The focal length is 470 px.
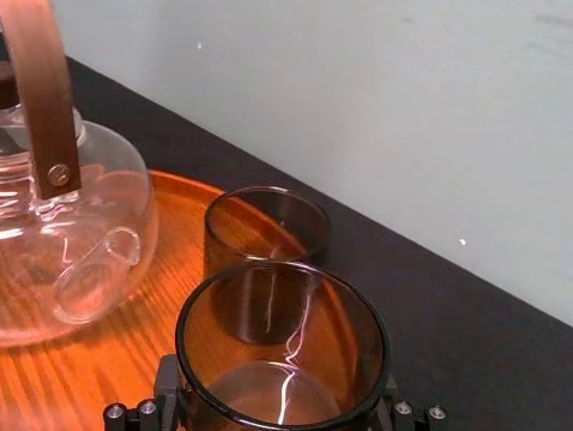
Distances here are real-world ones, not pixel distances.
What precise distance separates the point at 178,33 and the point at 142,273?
0.33 metres

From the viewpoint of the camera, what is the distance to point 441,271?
13.32 inches

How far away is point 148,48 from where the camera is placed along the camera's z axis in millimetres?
529

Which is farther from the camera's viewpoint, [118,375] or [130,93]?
[130,93]

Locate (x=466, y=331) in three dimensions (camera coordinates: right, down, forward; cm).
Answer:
(10.9, 7.1, 29.0)

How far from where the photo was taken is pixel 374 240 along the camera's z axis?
0.36 m

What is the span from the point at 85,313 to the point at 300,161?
0.26 m

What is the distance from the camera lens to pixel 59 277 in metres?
0.20

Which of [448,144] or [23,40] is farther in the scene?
[448,144]

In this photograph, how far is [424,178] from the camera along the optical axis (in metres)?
0.35

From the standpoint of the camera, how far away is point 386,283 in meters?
0.32

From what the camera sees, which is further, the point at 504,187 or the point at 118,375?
the point at 504,187

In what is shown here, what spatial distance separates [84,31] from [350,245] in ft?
1.59

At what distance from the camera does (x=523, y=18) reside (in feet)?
0.93

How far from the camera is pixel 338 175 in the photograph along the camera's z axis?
40.8 centimetres

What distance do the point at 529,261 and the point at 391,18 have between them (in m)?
0.19

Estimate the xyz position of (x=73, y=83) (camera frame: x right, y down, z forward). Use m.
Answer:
(-0.260, -0.161, 0.563)
